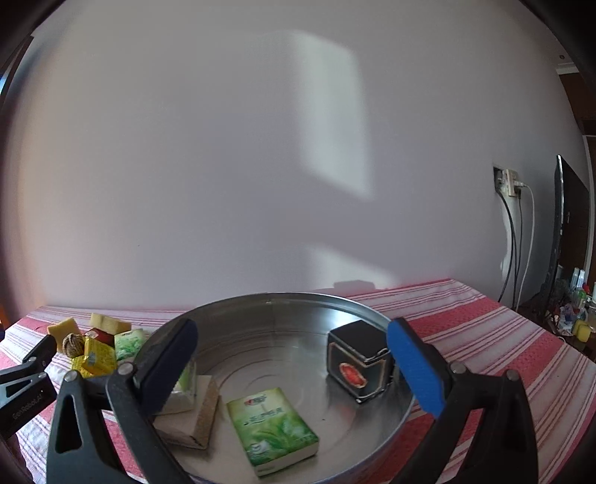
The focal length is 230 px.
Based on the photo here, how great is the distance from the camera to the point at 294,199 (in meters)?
0.380

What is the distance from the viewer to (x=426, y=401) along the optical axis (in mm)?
59

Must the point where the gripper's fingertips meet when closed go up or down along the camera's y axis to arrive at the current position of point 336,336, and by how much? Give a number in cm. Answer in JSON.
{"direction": "down", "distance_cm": 4.0}

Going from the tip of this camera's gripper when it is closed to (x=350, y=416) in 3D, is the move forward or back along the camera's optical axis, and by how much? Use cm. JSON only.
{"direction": "forward", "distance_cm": 3.3}

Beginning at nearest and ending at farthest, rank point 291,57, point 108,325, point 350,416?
point 350,416 < point 108,325 < point 291,57

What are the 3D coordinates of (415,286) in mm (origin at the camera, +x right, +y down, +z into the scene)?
(268, 71, 437)

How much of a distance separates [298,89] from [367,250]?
327 millimetres

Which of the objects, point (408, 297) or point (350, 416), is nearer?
point (350, 416)

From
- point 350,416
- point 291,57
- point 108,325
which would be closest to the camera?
point 350,416

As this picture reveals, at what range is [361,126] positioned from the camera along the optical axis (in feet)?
1.176

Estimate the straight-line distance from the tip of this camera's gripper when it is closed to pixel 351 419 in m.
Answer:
0.125

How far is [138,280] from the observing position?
1.255ft

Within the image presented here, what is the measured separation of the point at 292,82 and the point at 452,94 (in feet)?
1.329

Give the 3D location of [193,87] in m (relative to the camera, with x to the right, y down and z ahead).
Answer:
(-0.179, -0.304, 0.308)

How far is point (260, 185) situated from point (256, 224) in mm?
66

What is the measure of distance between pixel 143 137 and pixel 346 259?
452mm

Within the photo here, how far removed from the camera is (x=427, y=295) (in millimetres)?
390

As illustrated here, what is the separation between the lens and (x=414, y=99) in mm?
349

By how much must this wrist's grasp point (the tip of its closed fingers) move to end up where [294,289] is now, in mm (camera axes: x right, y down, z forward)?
(4, 29, 288)

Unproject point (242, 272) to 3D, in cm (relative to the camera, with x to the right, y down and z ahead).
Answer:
(-8.7, 3.3, 40.0)

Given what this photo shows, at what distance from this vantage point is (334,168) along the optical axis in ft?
1.227

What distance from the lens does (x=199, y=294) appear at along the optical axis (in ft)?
1.317

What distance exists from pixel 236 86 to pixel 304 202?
0.822 ft

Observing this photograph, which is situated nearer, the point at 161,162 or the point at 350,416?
the point at 350,416

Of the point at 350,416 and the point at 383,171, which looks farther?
the point at 383,171

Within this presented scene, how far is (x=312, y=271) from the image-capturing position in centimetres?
41.3

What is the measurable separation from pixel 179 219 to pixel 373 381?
14.76 inches
